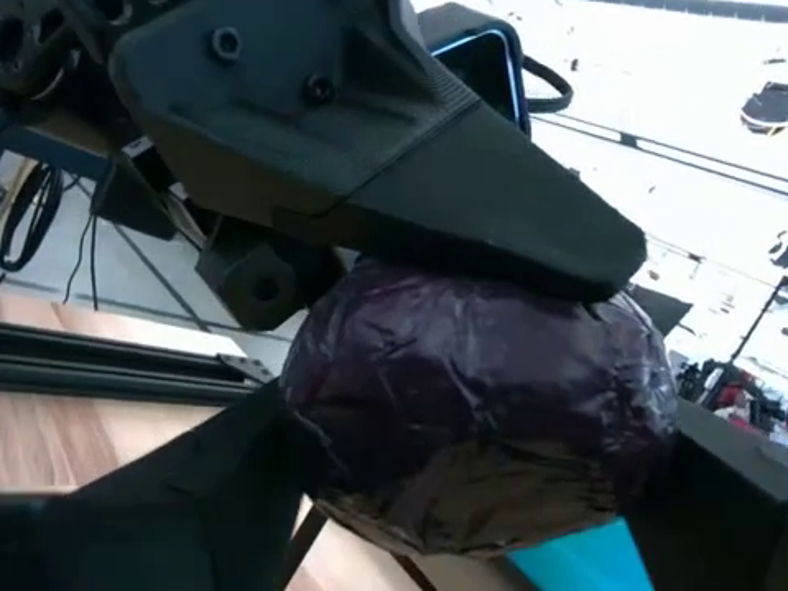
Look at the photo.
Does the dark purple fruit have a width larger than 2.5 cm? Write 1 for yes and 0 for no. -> 1
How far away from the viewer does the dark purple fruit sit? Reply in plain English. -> The depth is 6.9 cm.
